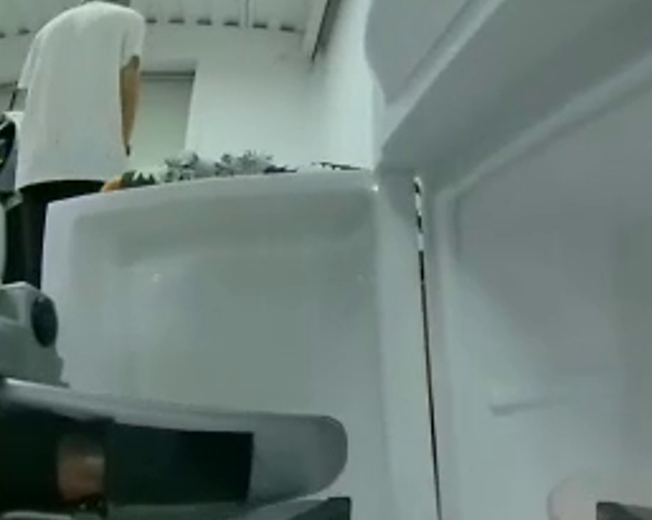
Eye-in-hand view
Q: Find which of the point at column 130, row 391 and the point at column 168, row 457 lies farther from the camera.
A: The point at column 130, row 391
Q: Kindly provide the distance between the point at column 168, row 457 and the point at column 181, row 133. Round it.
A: About 370 centimeters
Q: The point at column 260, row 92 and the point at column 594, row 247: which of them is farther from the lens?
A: The point at column 260, row 92
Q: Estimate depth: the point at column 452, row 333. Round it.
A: About 24 centimeters
